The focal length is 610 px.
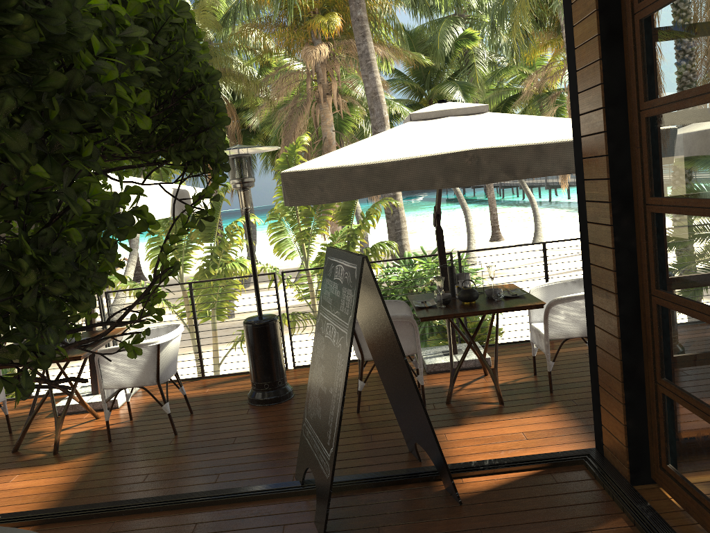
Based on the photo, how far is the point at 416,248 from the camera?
38183 mm

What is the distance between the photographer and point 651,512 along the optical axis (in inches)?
116

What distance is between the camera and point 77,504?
378 centimetres

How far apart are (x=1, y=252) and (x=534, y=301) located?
432 centimetres

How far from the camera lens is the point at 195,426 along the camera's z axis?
488 cm

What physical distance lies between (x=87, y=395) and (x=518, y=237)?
34115 mm

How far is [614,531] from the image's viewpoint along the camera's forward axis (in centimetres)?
288

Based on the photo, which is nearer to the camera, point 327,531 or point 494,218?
point 327,531

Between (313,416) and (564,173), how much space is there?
2068mm

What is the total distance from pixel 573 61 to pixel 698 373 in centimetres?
174

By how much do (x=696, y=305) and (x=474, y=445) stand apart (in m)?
1.81

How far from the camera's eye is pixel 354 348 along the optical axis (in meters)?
4.80

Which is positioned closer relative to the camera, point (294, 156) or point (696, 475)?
point (696, 475)

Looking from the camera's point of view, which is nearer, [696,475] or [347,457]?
[696,475]

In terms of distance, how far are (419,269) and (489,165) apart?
8227 mm

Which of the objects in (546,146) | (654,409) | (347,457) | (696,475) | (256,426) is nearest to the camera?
(696,475)

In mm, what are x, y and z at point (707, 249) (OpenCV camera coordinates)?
(1453, -22, 2533)

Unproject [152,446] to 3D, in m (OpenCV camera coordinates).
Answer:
(-1.51, 1.43, 4.57)

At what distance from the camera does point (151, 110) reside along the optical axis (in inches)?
45.0

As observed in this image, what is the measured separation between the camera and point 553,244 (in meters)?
29.9

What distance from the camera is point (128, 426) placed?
505 cm

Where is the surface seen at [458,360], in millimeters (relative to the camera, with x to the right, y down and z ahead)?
(931, 949, 5522)

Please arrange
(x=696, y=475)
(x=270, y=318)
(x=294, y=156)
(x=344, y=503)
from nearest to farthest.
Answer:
(x=696, y=475) < (x=344, y=503) < (x=270, y=318) < (x=294, y=156)
